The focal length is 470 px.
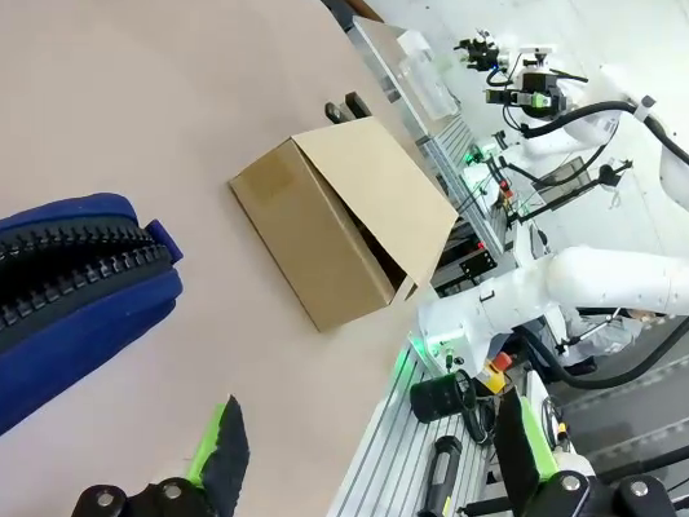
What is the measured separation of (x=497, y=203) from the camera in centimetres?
210.2

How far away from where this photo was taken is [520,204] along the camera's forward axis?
233.1 centimetres

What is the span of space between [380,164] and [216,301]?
255 millimetres

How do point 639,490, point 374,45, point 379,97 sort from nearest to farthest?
point 639,490
point 379,97
point 374,45

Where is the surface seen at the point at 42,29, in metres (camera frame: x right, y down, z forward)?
(-0.271, -0.208, 0.323)

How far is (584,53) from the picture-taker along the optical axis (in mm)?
2673

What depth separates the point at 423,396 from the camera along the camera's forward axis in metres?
0.84

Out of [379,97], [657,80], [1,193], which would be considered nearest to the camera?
[1,193]

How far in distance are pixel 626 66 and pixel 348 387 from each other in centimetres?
321.8

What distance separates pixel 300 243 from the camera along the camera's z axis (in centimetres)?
44.1

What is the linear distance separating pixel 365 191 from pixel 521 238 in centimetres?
192.8

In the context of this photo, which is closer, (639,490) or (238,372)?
(639,490)

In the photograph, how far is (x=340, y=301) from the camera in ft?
1.48

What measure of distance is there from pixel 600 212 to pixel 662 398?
1441 mm

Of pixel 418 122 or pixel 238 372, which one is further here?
pixel 418 122

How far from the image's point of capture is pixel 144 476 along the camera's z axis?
0.26m

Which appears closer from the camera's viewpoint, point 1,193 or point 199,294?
point 1,193

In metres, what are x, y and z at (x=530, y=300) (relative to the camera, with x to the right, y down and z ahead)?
(0.366, 0.082, 0.869)

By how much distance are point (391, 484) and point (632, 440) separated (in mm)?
2819

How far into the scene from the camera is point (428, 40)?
296.5cm

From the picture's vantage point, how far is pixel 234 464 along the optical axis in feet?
0.45

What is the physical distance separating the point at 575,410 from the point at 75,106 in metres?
3.83

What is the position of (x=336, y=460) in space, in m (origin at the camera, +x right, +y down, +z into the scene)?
(-0.007, 0.192, 0.417)
